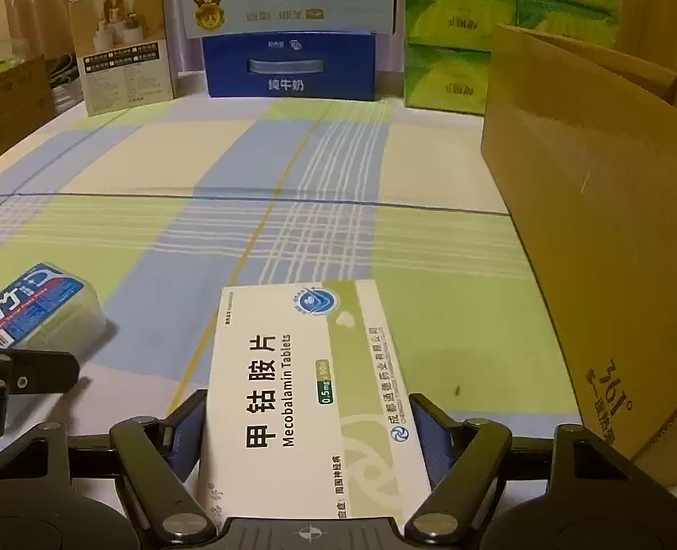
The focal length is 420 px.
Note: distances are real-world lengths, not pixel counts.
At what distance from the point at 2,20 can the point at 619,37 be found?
2163 millimetres

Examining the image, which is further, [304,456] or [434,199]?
[434,199]

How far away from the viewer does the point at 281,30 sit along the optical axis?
1.523 feet

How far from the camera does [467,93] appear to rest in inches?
18.23

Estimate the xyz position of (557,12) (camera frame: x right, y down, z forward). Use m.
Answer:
(0.253, -0.300, 0.374)

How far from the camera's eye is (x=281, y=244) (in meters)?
0.26

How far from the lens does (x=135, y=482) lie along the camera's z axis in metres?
0.06

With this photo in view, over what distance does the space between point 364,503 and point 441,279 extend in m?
0.16

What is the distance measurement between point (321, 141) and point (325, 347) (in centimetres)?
29.3

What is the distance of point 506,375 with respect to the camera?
0.599 ft

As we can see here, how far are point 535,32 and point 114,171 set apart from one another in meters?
0.41

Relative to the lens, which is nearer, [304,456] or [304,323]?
[304,456]

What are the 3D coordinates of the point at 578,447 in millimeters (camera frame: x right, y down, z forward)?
(51, 35, 75)

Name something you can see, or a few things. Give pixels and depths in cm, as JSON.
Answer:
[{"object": "cardboard box", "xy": [626, 223], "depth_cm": 13.5}, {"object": "small product box", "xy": [125, 51], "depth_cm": 46.9}]

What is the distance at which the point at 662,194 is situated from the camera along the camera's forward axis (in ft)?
0.36

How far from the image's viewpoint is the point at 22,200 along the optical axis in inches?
12.88

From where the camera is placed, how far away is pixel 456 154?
379 millimetres

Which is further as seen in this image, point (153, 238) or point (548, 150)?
point (153, 238)
